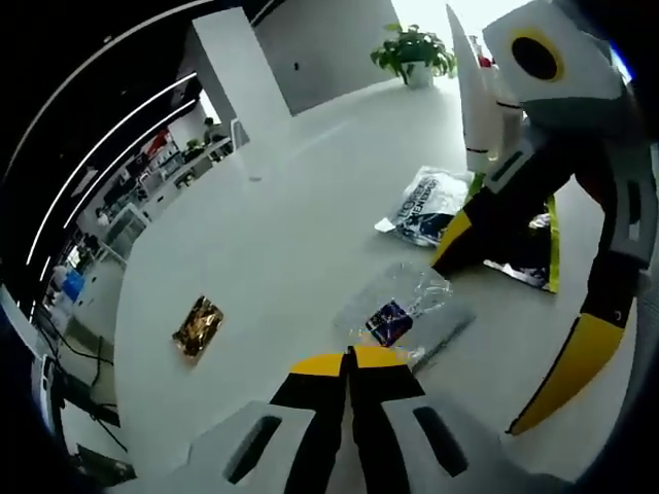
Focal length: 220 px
how far away is the small gold packet located at column 198, row 325 from the camera in this shot
Answer: Approx. 0.178 m.
Which is closer: the point at column 451, row 394, the point at column 177, row 142?
Answer: The point at column 451, row 394.
Measure how far the point at column 226, row 290 and the point at column 177, row 142 are from each other.
Answer: Approx. 5.531 m.
Given the point at column 367, row 279 and the white table located at column 279, row 236, return the one farther from the camera.
Answer: The white table located at column 279, row 236.
How much further from the lens than the point at column 234, row 71 is the point at column 221, row 121?
Answer: Approx. 0.562 m.
